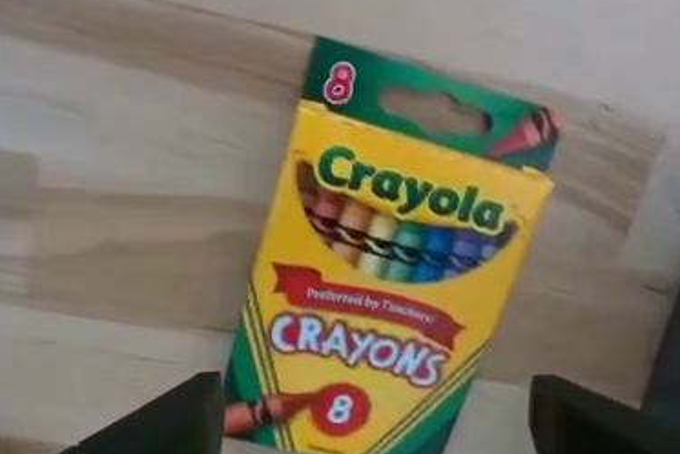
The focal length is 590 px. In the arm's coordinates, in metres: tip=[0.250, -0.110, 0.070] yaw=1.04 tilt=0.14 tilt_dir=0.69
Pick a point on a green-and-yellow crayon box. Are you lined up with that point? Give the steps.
Green-and-yellow crayon box: at (405, 206)
Going straight down, the gripper lands at: (330, 272)
Offset right in the picture ≈ 0.022 m
Offset up in the picture ≈ 0.018 m
Picture right, in the arm's axes = (cos(yaw), sin(yaw)) = (cos(1.04), sin(1.04)) = (0.506, 0.862)
Picture up, in the arm's axes = (-sin(yaw), cos(yaw)) = (-0.862, 0.506)
Move = offset right × picture right + offset up × picture up = 0.022 × (0.506, 0.862) + 0.018 × (-0.862, 0.506) = (-0.004, 0.028) m
New position = tip + move = (0.250, -0.110) + (-0.004, 0.028) = (0.246, -0.082) m
Length of the move = √((-0.004)² + 0.028²) = 0.028 m
Lined up (within 0.02 m)? 0.028 ≥ 0.02, so no
